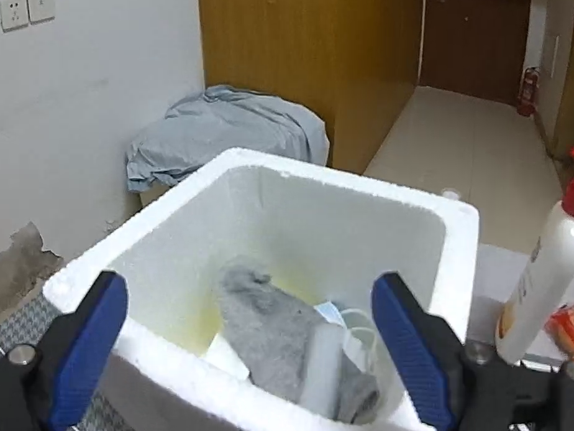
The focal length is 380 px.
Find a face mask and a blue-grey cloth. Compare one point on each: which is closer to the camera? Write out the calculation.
Face mask: at (341, 318), depth ≈ 27.0 cm
Blue-grey cloth: at (229, 137), depth ≈ 126.0 cm
Compare the depths: 27.0 < 126.0
Closer to the camera: face mask
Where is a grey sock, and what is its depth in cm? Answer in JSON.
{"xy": [279, 329], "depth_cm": 24.5}
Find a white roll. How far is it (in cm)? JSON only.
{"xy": [325, 363], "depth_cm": 22.5}
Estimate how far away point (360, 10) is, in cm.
142.9
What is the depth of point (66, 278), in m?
0.167
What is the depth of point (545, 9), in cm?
241.8
